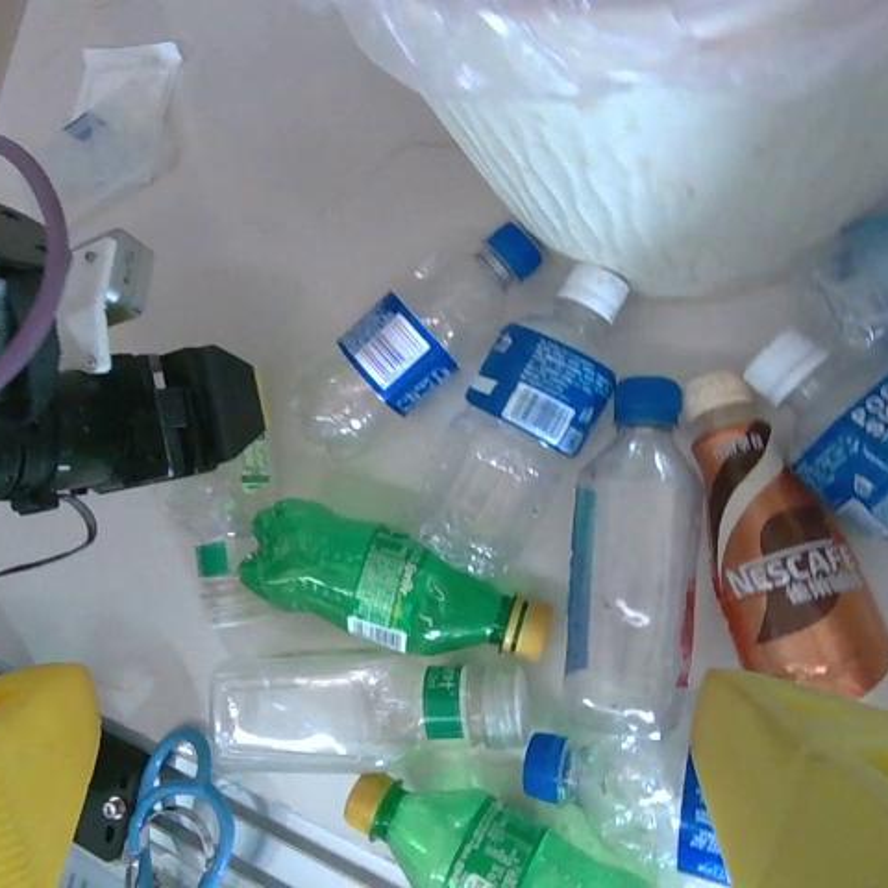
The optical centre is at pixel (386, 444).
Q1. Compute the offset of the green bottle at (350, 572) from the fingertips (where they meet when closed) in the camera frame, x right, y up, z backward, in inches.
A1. -0.8, -1.2, -10.6

